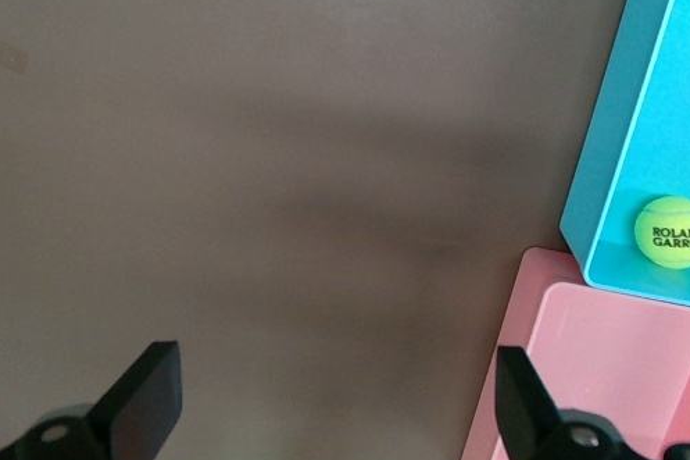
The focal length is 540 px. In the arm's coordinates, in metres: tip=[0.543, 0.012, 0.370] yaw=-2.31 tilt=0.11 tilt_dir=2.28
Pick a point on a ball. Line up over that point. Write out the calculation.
Ball: at (676, 231)
Spot straight below the gripper: (368, 140)
Error right in the picture ≈ 0.284 m
Error up in the picture ≈ -0.077 m
Picture right, in the arm's axes = (cos(yaw), sin(yaw)) = (cos(-2.31), sin(-2.31)) = (-0.674, -0.739)
Picture up, in the arm's axes = (-sin(yaw), cos(yaw)) = (0.739, -0.674)
Move = error right × picture right + error up × picture up = 0.284 × (-0.674, -0.739) + (-0.077) × (0.739, -0.674) = (-0.248, -0.158) m
New position = tip + move = (0.543, 0.012) + (-0.248, -0.158) = (0.295, -0.146) m
Distance to move = √((-0.248)² + (-0.158)²) = 0.294 m
Lined up before moving (within 0.02 m)? 0.294 ≥ 0.02, so no
